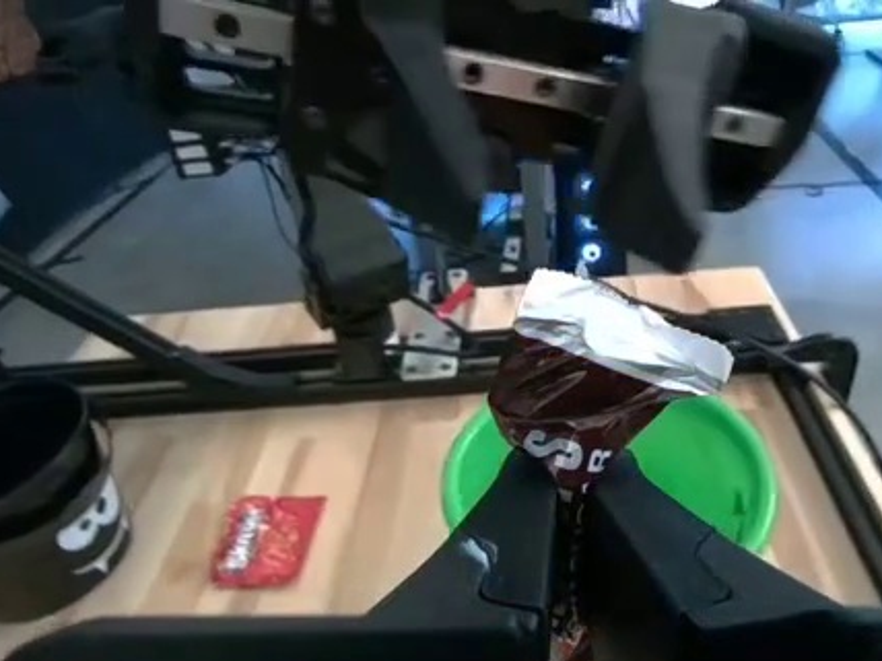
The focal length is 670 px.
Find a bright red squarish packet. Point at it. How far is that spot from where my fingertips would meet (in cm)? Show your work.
Where the fingertips would meet: pixel (577, 479), depth: about 10.9 cm
Bright red squarish packet: pixel (260, 554), depth: about 48.5 cm
Ahead = object depth - fingertip depth = 48.5 - 10.9 = 37.6 cm
Right of the fingertips: about -19.4 cm
Down from the fingertips: about 12.0 cm
Straight-line distance = sqrt(ahead^2 + right^2 + down^2) = sqrt(37.6^2 + (-19.4)^2 + 12.0^2) = 44.0 cm
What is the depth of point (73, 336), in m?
2.344
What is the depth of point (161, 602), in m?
0.463
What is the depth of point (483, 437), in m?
0.378
